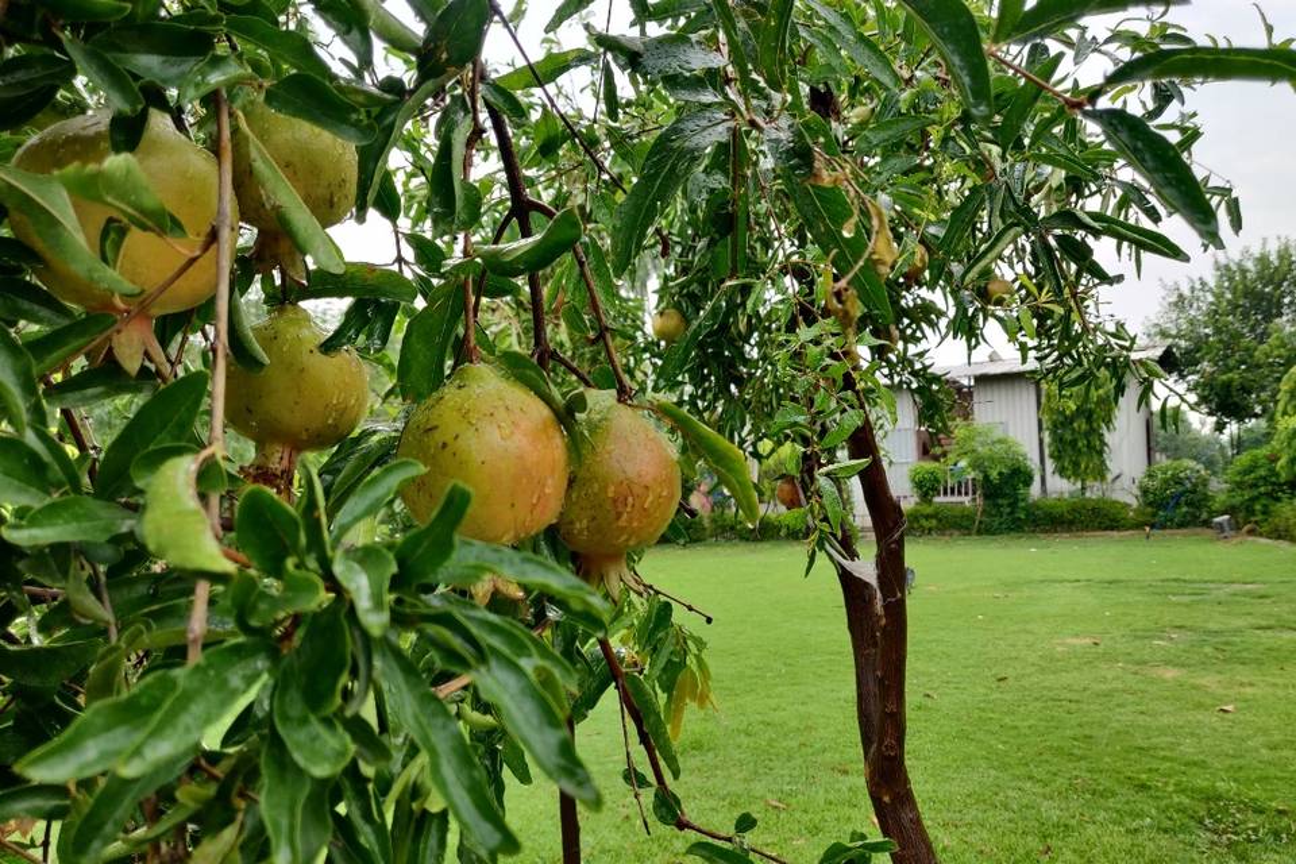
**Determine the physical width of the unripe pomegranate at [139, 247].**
8 centimeters

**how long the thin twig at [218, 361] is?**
20 centimeters end to end.

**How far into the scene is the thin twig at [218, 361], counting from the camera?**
That's 40 centimeters.

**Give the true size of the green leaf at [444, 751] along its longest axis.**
About 8 centimeters.

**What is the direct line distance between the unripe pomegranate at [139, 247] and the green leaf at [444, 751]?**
The distance is about 21 centimeters.

